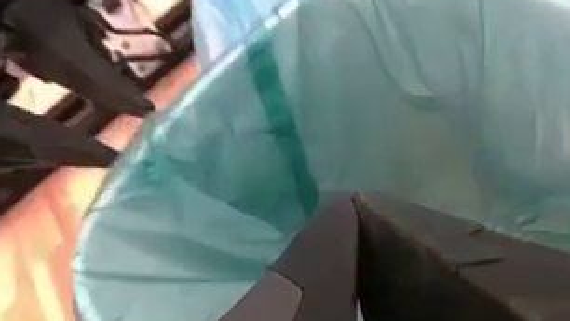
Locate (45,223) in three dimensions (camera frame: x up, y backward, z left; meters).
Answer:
(-0.066, -0.662, 0.259)

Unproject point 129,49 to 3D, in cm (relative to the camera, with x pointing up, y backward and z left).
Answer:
(13.3, -71.4, 18.6)

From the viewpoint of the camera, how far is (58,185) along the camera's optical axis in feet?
2.233

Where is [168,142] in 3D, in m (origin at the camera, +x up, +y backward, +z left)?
(0.007, -0.228, 0.044)

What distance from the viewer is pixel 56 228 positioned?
25.53 inches

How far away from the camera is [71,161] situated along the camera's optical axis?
10.31 inches

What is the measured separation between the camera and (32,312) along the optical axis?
0.606 m

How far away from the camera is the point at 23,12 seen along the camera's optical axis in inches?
10.28

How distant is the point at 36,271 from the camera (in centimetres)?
63.0

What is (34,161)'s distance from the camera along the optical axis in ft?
0.893

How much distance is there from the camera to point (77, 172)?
0.679 metres

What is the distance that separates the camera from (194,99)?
0.230 meters
